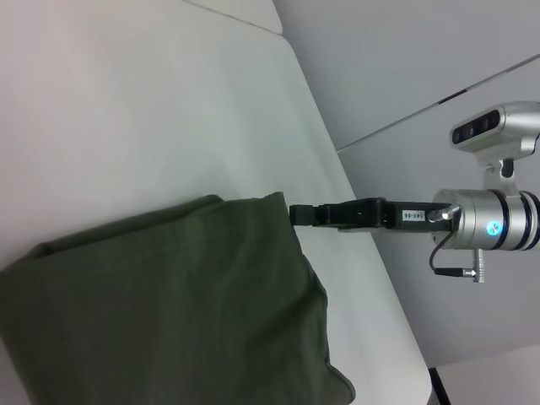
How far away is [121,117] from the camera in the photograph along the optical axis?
1.372ft

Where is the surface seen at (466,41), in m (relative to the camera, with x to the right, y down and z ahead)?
(0.279, -0.227, 0.719)

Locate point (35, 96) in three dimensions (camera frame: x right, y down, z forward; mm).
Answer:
(-156, -74, 354)

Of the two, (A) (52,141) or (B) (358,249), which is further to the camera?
(B) (358,249)

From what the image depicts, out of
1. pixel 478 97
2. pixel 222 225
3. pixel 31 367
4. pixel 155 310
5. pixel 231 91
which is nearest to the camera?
pixel 31 367

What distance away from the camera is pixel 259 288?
16.05 inches

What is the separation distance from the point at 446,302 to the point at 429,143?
243 mm

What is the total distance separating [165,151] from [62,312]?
0.685ft

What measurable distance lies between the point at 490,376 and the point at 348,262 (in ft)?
6.28

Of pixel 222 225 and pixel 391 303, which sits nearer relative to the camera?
pixel 222 225

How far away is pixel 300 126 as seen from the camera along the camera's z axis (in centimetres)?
72.5

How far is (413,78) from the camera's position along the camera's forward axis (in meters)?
0.76

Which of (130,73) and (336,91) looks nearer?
(130,73)

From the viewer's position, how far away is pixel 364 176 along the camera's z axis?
0.82m

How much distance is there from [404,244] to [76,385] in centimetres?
62.6

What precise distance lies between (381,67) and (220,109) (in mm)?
332

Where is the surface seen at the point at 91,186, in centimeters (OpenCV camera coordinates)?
(-12.2, -1.4, 36.4)

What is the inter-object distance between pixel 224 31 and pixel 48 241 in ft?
1.38

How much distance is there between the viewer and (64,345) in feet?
0.87

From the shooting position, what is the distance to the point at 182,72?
52.0cm

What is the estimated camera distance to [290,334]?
16.58 inches

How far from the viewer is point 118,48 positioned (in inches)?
17.69

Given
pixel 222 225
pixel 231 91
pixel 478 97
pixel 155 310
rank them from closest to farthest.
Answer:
1. pixel 155 310
2. pixel 222 225
3. pixel 231 91
4. pixel 478 97
